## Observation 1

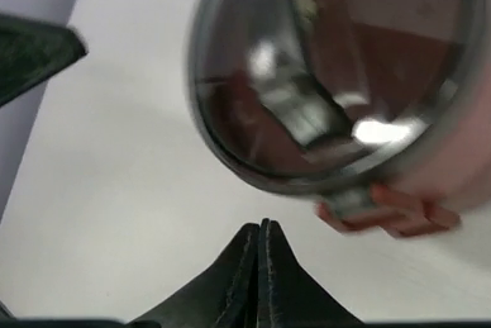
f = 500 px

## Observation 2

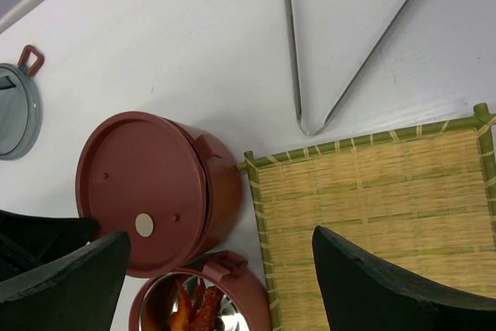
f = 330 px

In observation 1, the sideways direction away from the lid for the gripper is left.
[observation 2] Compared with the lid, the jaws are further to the right in the image.
